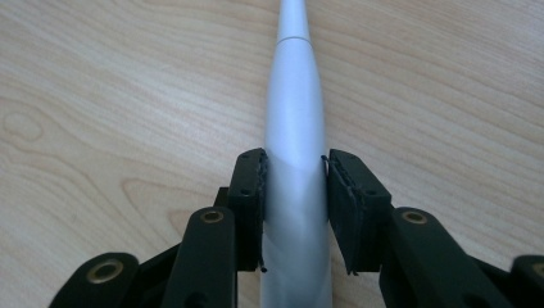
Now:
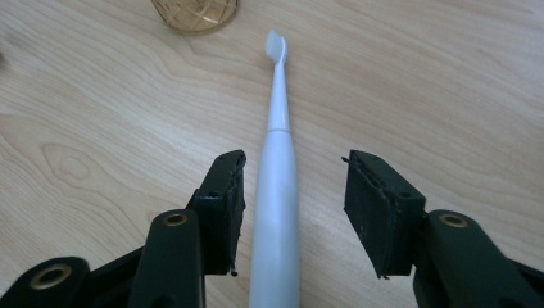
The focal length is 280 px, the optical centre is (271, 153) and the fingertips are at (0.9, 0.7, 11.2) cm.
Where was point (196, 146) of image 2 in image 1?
[181, 92]
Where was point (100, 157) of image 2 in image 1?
[56, 111]
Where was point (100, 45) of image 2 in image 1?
out of view
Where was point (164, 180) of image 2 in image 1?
[141, 137]
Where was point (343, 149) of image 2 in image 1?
[373, 88]
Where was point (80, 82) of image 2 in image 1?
[23, 17]
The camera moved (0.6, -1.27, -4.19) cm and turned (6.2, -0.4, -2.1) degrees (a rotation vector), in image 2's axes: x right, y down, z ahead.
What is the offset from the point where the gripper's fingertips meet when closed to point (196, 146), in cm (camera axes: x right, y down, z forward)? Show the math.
Match in image 1: (181, 92)
Lens distortion: small
With the camera's turn undone = (181, 92) rotated by (-6.2, 0.4, 2.1) degrees = (186, 120)
Shift in y = 120 - 146 = -26 px
Pixels from centre = 120 - 153 = -33 px
Depth = (focal length * move down - pixels from centre * move ahead) / shift = (280 * (-1.27) - (-33) * (-4.19)) / (-26) = (-355.6 - 138.27) / (-26) = -493.87 / (-26) = 19.0 cm
Right of the camera = (x - centre x) * depth / focal length = (196 - 271) * 19.0 / 280 = -5.1 cm
Down from the camera = (y - centre y) * depth / focal length = (146 - 153) * 19.0 / 280 = -0.5 cm
From the fingertips = (right, down, depth) - fingertips = (-5.1, -0.5, 19.0) - (0.9, 0.7, 11.2) = (-6.0, -1.2, 7.8) cm
Would the fingertips close on that exact spot? no
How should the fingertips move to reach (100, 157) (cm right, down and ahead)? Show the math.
Match in image 1: (56, 111)
Lens distortion: small
With the camera's turn undone = (56, 111) rotated by (-6.2, 0.4, 2.1) degrees = (63, 134)
Shift in x = 63 - 100 = -37 px
Pixels from centre = 63 - 271 = -208 px
Depth = (focal length * move right - pixels from centre * move ahead) / shift = (280 * 0.6 - (-208) * (-4.19)) / (-37) = (168 - 871.52) / (-37) = -703.52 / (-37) = 19.0 cm
Right of the camera = (x - centre x) * depth / focal length = (100 - 271) * 19.0 / 280 = -11.6 cm
Down from the camera = (y - centre y) * depth / focal length = (157 - 153) * 19.0 / 280 = 0.3 cm
From the fingertips = (right, down, depth) - fingertips = (-11.6, 0.3, 19.0) - (0.9, 0.7, 11.2) = (-12.5, -0.4, 7.8) cm
Would the fingertips close on that exact spot? no
